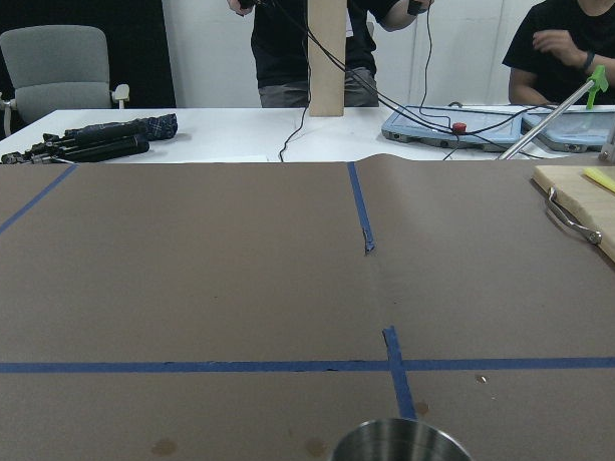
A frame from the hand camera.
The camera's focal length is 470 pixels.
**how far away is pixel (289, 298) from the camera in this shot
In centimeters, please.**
~40.5 cm.

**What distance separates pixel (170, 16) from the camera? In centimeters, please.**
~226.6 cm.

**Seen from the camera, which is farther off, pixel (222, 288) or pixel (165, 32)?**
Pixel (165, 32).

